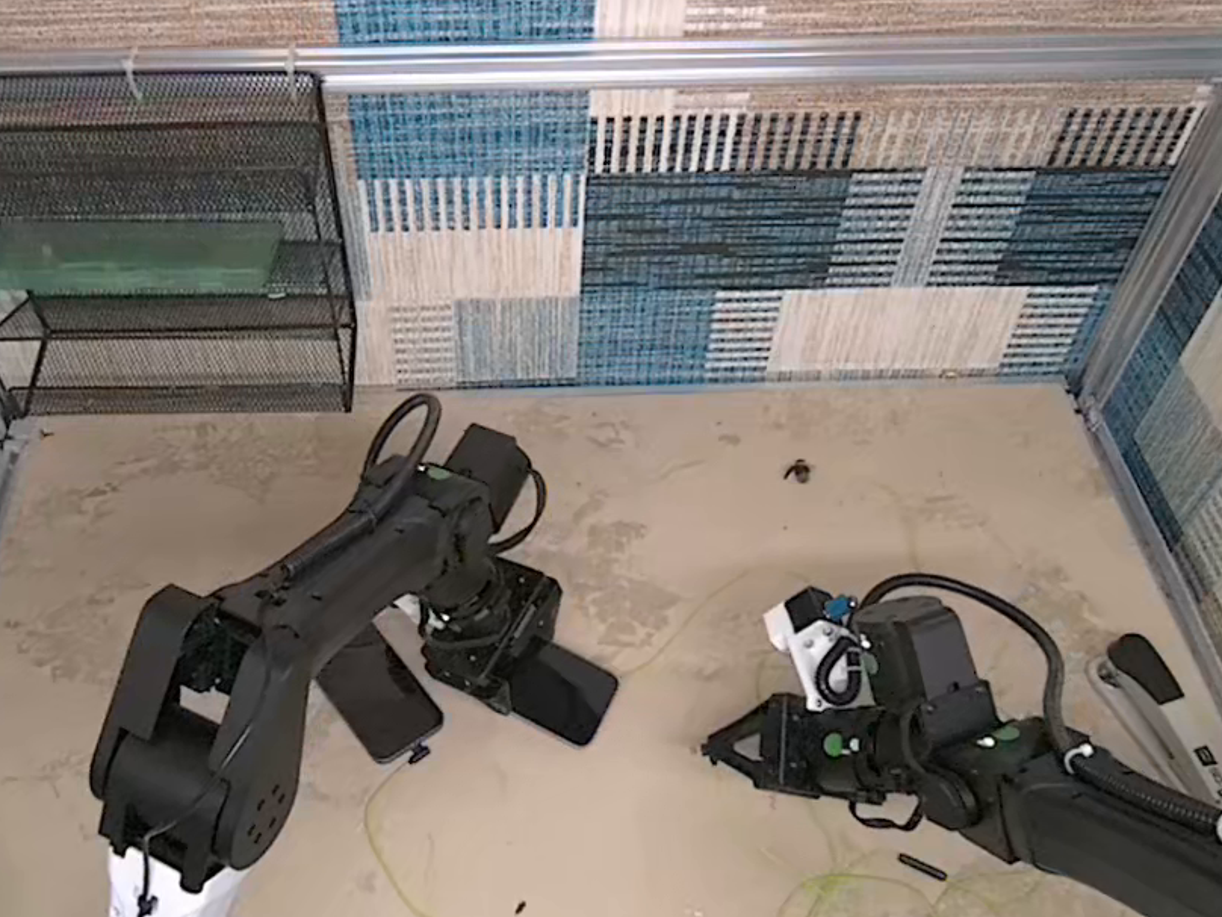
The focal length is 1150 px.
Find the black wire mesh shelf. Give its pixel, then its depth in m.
(139, 242), 1.078 m
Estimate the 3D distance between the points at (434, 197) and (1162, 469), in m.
0.780
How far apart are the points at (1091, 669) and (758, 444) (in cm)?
37.6
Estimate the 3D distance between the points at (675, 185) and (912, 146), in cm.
21.8
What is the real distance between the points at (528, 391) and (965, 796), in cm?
72.0
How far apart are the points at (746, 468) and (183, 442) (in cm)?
58.6
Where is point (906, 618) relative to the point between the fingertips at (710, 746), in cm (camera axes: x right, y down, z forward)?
9.3, -11.6, -16.7
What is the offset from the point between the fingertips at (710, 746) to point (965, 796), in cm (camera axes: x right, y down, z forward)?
10.6, -1.9, -22.7
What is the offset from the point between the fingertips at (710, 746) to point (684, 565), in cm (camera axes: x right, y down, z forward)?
1.5, -12.9, 22.2
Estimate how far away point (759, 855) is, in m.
0.917
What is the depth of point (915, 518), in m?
1.127
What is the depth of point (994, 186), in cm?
109.5
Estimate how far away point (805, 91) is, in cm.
101.5
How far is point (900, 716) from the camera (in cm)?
70.3
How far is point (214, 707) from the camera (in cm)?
60.9
